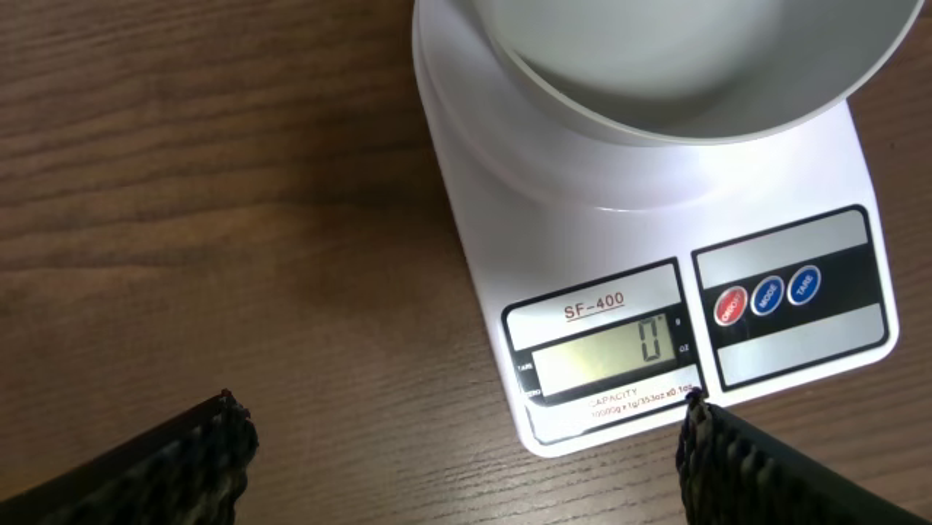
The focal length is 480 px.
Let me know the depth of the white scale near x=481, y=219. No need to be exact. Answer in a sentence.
The camera is 17 centimetres from the white scale near x=481, y=219.

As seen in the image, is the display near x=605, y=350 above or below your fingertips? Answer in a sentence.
The display near x=605, y=350 appears above the fingertips in the image.

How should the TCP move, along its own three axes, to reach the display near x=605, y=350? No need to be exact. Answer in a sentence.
Measured from the fingertips in the end effector's frame, the display near x=605, y=350 lies 5 centimetres right, 3 centimetres down and 7 centimetres forward.

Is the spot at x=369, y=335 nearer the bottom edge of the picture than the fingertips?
No.

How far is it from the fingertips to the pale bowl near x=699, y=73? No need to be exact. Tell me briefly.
Around 14 centimetres to the pale bowl near x=699, y=73.

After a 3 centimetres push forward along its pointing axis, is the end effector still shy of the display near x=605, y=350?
yes

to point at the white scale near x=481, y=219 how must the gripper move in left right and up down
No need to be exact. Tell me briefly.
0 centimetres right and 1 centimetre up, then it's aligned.

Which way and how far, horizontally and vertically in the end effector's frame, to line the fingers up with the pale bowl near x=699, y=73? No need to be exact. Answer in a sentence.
To line the gripper up with the pale bowl near x=699, y=73 in its own frame, it should move 8 centimetres right and 6 centimetres up.

